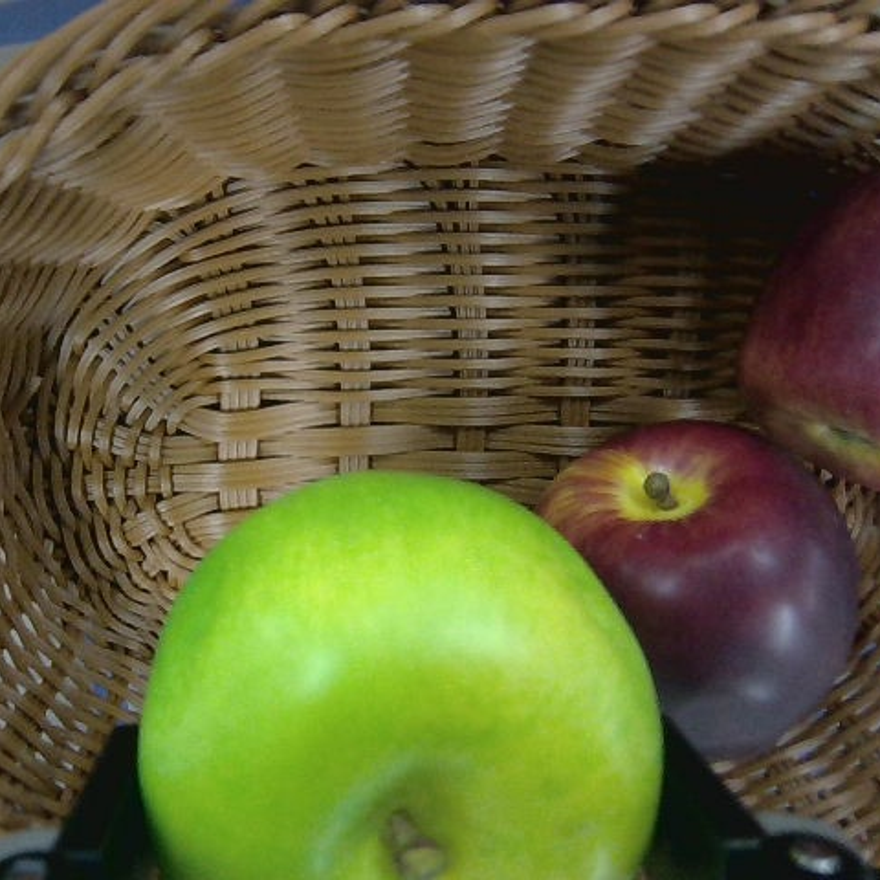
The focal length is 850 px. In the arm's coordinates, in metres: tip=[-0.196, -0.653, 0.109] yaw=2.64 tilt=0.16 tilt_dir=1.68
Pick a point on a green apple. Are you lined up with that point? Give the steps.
Green apple: pixel (400, 688)
Going straight down, the gripper lands at: (386, 749)
Error right in the image ≈ -0.001 m
Error up in the image ≈ 0.028 m
Image right, in the arm's axes = (cos(yaw), sin(yaw)) = (cos(2.64), sin(2.64)) = (-0.877, 0.481)
Image up, in the arm's axes = (-sin(yaw), cos(yaw)) = (-0.481, -0.877)
Move = error right · image right + error up · image up = -0.001 · (-0.877, 0.481) + 0.028 · (-0.481, -0.877) = (-0.013, -0.025) m
Goal = tip + move = (-0.196, -0.653) + (-0.013, -0.025) = (-0.209, -0.678) m
Length of the move = √((-0.013)² + (-0.025)²) = 0.028 m
Lined up (within 0.02 m)? 0.028 ≥ 0.02, so no
